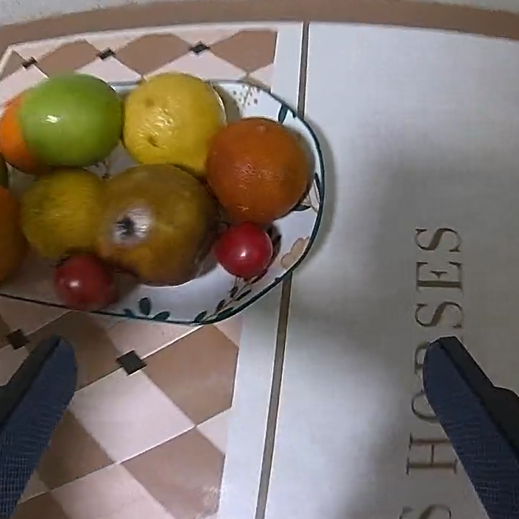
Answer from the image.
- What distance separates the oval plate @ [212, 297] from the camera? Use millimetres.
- 236 millimetres
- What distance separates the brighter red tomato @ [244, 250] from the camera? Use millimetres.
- 226 millimetres
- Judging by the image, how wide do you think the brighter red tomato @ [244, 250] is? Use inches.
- 1.1 inches
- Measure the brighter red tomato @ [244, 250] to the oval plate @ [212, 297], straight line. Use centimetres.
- 3.3 centimetres
